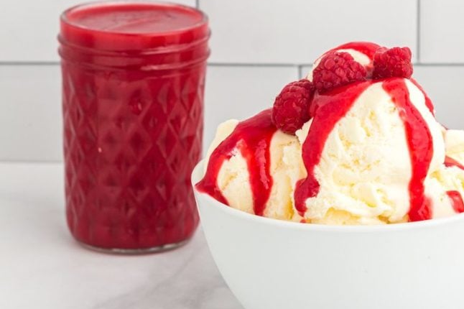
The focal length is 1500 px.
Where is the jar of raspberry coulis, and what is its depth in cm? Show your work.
Position in the image: (131, 122)
Edges: (128, 252), (135, 1)
Apparent size = √((135 - 128)² + (252 - 1)²) = 251 px
Physical size ≈ 12.8 cm
Depth = focal length × physical size / apparent size = 1500 × 12.8 / 251 = 76.5 cm
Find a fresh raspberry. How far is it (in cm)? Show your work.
Position in the image: (337, 71)
Edges: (312, 76), (363, 65)
Apparent size = √((363 - 312)² + (76 - 65)²) = 52 px
Physical size ≈ 2.2 cm
Depth = focal length × physical size / apparent size = 1500 × 2.2 / 52 = 63.5 cm
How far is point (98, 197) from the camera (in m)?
0.767
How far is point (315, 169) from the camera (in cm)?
63.7
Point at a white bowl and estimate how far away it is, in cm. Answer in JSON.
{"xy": [363, 276], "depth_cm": 61.8}
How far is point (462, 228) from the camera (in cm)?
62.5
